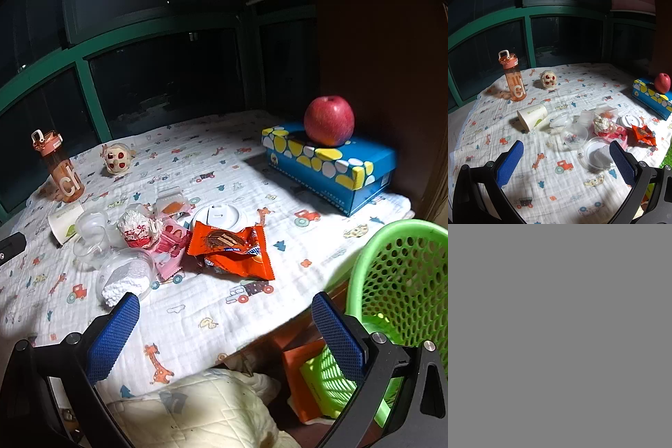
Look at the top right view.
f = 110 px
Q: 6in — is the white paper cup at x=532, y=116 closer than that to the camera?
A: no
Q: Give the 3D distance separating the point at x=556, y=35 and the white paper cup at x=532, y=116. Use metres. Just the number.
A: 0.561
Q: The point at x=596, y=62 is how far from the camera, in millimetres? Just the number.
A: 792
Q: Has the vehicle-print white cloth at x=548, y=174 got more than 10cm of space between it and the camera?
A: yes
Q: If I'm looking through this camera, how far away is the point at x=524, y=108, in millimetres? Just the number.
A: 321
